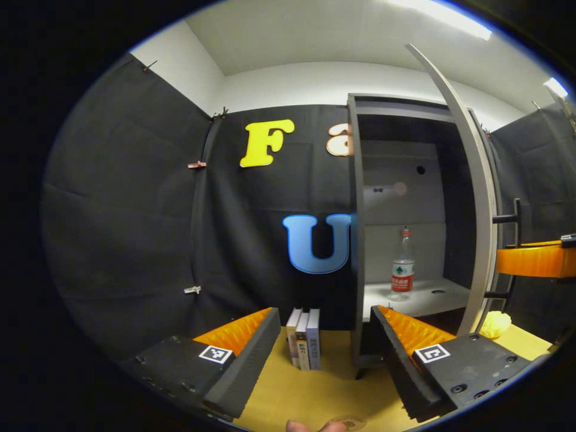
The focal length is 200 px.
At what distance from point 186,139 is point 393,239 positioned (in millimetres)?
1080

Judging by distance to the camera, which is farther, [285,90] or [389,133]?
[285,90]

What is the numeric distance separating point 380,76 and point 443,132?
0.921 m

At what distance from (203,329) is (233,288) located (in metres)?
0.358

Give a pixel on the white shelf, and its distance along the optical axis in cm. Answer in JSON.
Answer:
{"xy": [433, 298], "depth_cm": 36.7}

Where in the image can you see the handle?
(515, 240)

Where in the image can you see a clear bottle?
(402, 271)

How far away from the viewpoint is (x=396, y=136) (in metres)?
0.550

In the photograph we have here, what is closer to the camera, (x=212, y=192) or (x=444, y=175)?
(x=444, y=175)

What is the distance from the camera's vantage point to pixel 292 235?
84.0 centimetres

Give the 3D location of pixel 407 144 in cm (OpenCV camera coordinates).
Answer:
(45.8, -32.8, 60.2)

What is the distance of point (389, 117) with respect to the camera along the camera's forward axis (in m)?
0.400

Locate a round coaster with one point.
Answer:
(351,423)

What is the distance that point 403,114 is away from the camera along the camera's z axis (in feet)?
1.227

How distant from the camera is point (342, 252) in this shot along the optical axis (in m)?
0.785

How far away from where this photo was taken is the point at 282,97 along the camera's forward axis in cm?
97.9

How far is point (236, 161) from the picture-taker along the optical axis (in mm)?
952

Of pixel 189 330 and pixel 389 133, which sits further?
pixel 189 330

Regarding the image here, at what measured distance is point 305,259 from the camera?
0.815 m

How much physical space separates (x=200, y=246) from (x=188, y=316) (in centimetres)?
41.6

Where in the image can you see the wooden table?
(313, 396)

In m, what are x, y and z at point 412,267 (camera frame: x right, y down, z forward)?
(0.324, 0.160, 0.414)

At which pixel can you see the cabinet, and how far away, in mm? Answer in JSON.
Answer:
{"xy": [400, 180], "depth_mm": 603}
